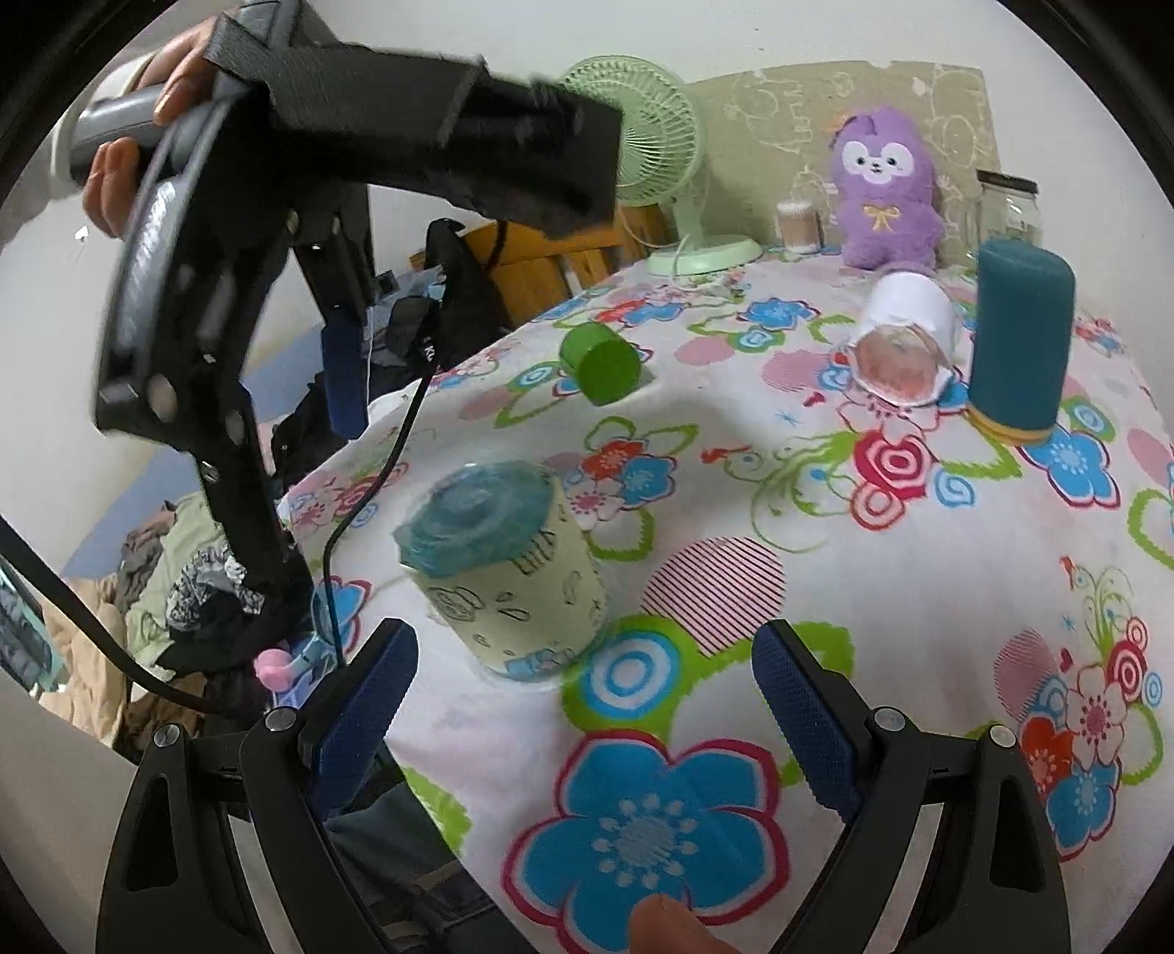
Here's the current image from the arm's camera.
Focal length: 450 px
Question: how wide would u say the small green cylinder at [600, 364] is
A) 6.6cm B) 4.6cm
Answer: B

Question: Need the farther of the purple plush toy at [885, 191] and the pale green fan at [661, 147] from the camera.
A) the purple plush toy B) the pale green fan
Answer: B

Question: I want to know how far the small green cylinder at [600, 364] is from the pale green fan at [661, 147].
A) 19.7cm B) 33.5cm
Answer: B

Question: Report the depth value at the small green cylinder at [600, 364].
A) 50.2cm B) 30.5cm C) 18.6cm D) 82.4cm
Answer: B

Question: which one closer to camera, the flowered cloth at [844, 588] or the white cup at [910, 342]?
A) the flowered cloth B) the white cup
Answer: A

